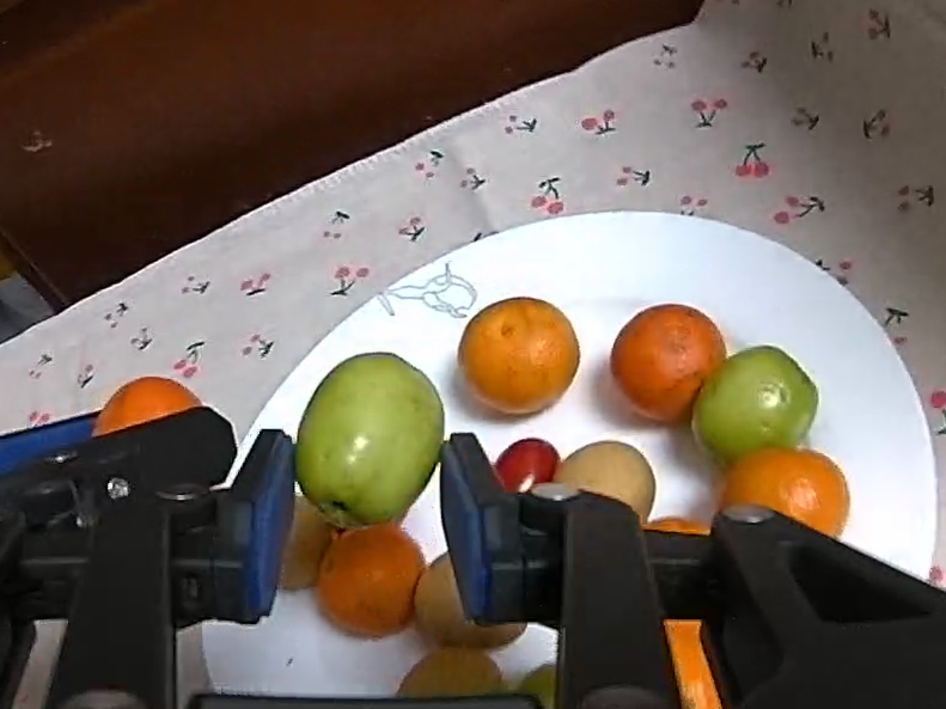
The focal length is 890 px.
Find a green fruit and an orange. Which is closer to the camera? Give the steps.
Green fruit: at (371, 434), depth: about 14.2 cm
Orange: at (517, 348), depth: about 24.4 cm
Compare the depths: 14.2 < 24.4
Closer: green fruit
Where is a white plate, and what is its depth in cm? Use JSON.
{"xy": [603, 267], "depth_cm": 27.5}
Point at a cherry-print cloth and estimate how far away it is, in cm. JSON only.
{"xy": [902, 89], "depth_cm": 25.4}
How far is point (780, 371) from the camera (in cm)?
19.9
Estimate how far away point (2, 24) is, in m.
0.37
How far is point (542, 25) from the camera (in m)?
0.38
